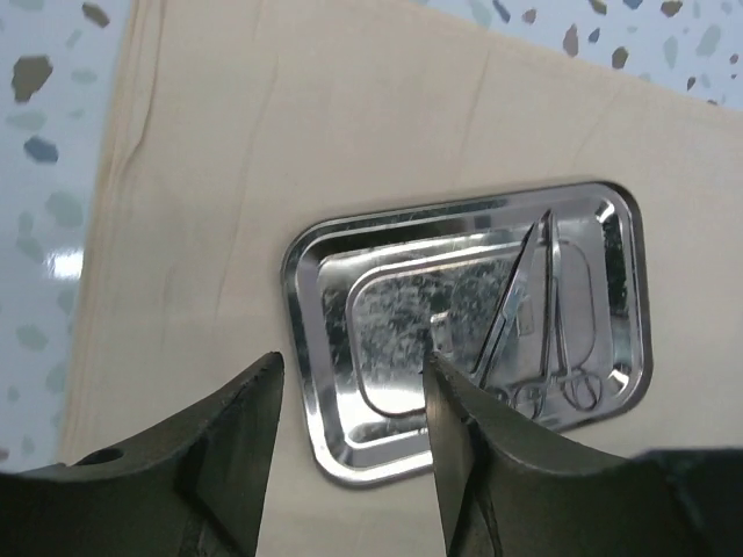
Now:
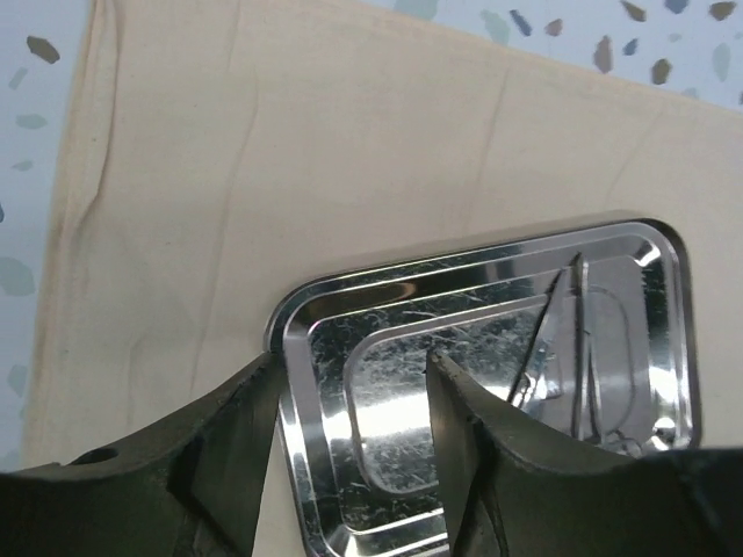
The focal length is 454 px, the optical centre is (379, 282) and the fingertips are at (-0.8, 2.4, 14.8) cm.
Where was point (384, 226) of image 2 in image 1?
[384, 179]
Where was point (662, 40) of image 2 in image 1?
[621, 30]
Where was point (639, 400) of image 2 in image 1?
[599, 341]
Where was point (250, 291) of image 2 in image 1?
[267, 231]
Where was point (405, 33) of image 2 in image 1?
[404, 16]
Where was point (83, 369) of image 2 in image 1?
[123, 291]
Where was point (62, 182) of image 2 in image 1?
[110, 131]
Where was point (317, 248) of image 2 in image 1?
[326, 196]
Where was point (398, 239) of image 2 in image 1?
[395, 190]
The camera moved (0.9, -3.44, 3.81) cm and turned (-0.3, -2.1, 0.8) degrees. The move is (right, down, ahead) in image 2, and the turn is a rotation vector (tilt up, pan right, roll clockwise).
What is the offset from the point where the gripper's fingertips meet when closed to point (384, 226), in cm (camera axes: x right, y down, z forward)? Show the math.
Same point in image 1: (384, 179)
Lens distortion: small
Corrected for the turn = (384, 179) rotated by (0.3, 2.1, -0.8) degrees = (399, 176)
Shift in y = 176 - 226 = -50 px
Pixels from centre = 176 - 282 = -106 px
Depth = (focal length * move down - pixels from centre * move ahead) / shift = (454 * (-3.44) - (-106) * 3.81) / (-50) = (-1561.76 - (-403.86)) / (-50) = -1157.9 / (-50) = 23.2 cm
Right of the camera = (x - centre x) * depth / focal length = (384 - 379) * 23.2 / 454 = 0.3 cm
Down from the camera = (y - centre y) * depth / focal length = (226 - 282) * 23.2 / 454 = -2.9 cm
Offset = (right, down, depth) - fingertips = (0.3, -2.9, 23.2) - (-0.8, 2.4, 14.8) = (1.1, -5.3, 8.4) cm
Would the fingertips close on that exact spot? no
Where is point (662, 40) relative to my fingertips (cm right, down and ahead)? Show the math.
Same point in image 1: (621, 30)
Lens distortion: small
Corrected for the turn = (621, 30) rotated by (0.3, 2.1, -0.8) degrees = (640, 18)
Shift in x = 640 - 662 = -22 px
Pixels from centre = 640 - 379 = 261 px
Depth = (focal length * move right - pixels from centre * move ahead) / shift = (454 * 0.9 - 261 * 3.81) / (-22) = (408.6 - 994.41) / (-22) = -585.81 / (-22) = 26.6 cm
Right of the camera: about 16.8 cm
Down from the camera: about -14.4 cm
Offset = (right, down, depth) - fingertips = (16.8, -14.4, 26.6) - (-0.8, 2.4, 14.8) = (17.6, -16.8, 11.8) cm
Would the fingertips close on that exact spot? no
